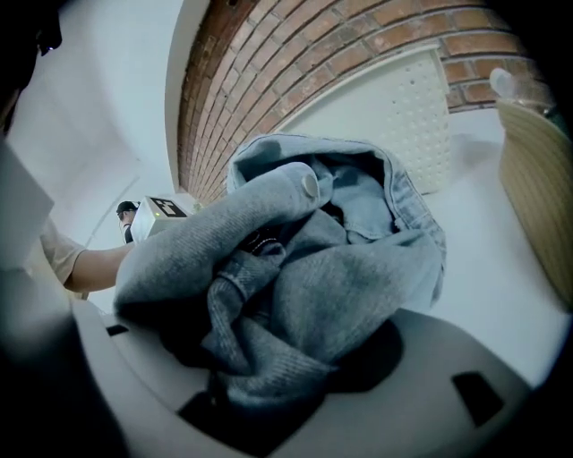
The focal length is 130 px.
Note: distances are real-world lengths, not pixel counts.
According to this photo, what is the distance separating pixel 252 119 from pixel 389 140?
0.504 metres

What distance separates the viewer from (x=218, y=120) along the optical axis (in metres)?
0.531

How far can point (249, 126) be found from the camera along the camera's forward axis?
50.2cm

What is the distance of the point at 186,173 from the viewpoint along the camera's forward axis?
1.270 m

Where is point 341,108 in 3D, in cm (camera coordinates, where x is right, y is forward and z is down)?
(13.4, 22.6, -26.5)

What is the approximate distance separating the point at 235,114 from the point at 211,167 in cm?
57.0

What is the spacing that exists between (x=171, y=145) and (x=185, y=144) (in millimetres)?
118

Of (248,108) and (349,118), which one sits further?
(248,108)

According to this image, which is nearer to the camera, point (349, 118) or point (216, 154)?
point (349, 118)

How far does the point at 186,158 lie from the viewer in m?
1.006

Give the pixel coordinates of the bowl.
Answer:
(537, 179)

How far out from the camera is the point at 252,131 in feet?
1.685

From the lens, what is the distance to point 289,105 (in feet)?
1.176

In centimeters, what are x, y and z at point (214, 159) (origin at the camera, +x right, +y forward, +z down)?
(-46.0, 82.9, -48.1)

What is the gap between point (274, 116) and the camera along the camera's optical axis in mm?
418

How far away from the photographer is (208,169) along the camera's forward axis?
978mm

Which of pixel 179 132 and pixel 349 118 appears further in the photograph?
pixel 179 132

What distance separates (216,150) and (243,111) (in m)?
0.385
